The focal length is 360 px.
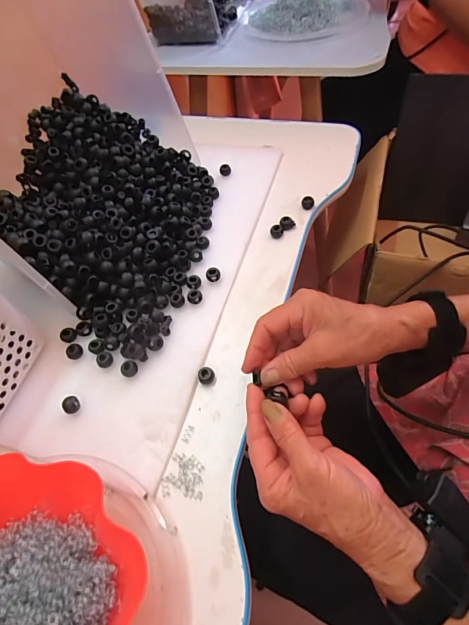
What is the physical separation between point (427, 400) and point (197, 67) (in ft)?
2.147

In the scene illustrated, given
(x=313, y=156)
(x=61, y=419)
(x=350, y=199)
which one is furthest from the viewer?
(x=350, y=199)

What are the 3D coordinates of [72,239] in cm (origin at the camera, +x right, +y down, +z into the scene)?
(-18.8, -8.5, 42.0)

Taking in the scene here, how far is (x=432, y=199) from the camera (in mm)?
681

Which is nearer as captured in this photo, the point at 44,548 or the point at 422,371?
the point at 44,548

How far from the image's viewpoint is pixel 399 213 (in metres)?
0.713

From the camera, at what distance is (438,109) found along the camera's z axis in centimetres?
59.3

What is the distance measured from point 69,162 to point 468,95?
619 mm

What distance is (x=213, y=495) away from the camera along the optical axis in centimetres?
32.6

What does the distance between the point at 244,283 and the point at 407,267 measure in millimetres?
234

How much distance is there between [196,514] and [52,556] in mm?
115

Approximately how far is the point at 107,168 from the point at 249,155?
0.230m

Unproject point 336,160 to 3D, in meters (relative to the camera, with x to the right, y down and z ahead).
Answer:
(0.161, -0.239, 0.560)

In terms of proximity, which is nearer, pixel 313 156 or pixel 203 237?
pixel 203 237

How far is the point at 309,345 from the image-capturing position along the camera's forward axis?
0.294 m

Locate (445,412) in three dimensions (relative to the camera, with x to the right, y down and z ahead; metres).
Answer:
(0.236, 0.112, 0.399)

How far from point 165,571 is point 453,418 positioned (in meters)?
0.319

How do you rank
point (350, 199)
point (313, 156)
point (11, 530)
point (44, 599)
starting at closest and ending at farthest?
point (44, 599), point (11, 530), point (313, 156), point (350, 199)

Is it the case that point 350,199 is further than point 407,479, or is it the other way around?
point 350,199

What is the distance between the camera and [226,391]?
381 millimetres

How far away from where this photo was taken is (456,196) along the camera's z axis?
66.4 cm

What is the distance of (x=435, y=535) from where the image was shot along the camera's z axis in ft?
0.859

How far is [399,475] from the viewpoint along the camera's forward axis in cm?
39.0
